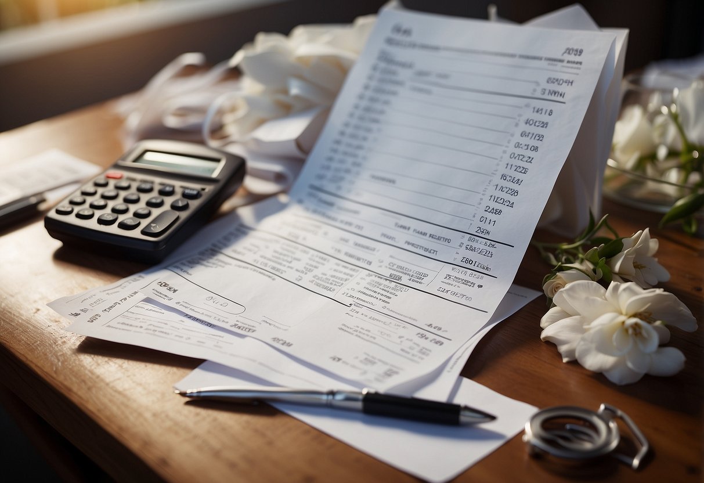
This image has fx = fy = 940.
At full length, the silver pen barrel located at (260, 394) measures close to 2.6 inches.
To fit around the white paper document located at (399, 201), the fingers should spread 5.2 inches.
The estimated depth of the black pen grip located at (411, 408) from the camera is 14.9 inches.
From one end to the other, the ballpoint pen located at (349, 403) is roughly 5.2 inches.
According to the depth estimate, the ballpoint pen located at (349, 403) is 15.2 inches from the camera.
